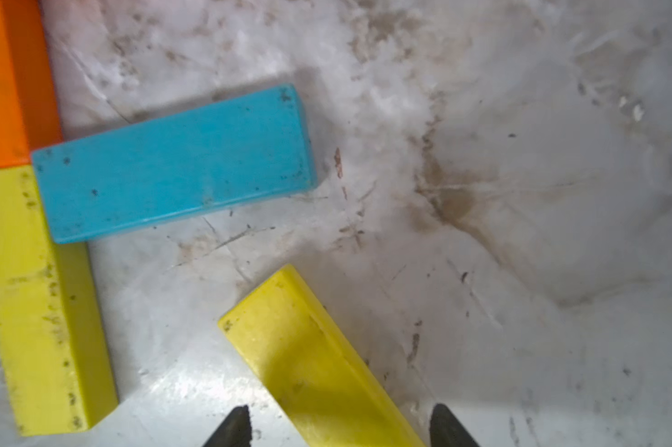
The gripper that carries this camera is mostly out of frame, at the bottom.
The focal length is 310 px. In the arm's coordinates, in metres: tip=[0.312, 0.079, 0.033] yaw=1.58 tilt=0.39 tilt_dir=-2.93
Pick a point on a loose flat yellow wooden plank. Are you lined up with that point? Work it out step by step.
Loose flat yellow wooden plank: at (322, 384)
Where the gripper would land: (344, 412)
Gap right in the image ≈ -0.008 m
Gap up in the image ≈ 0.008 m
Image right, in the arm's axes = (cos(yaw), sin(yaw)) = (cos(1.58), sin(1.58)) = (-0.009, 1.000)
Image up, in the arm's axes = (-sin(yaw), cos(yaw)) = (-1.000, -0.009)
Move = gap right × image right + gap up × image up = -0.008 × (-0.009, 1.000) + 0.008 × (-1.000, -0.009) = (-0.008, -0.008) m
Goal = tip + move = (0.312, 0.079) + (-0.008, -0.008) = (0.304, 0.071) m
Length of the move = √((-0.008)² + (-0.008)²) = 0.011 m
Lined up (within 0.02 m)? 0.011 < 0.02, so yes
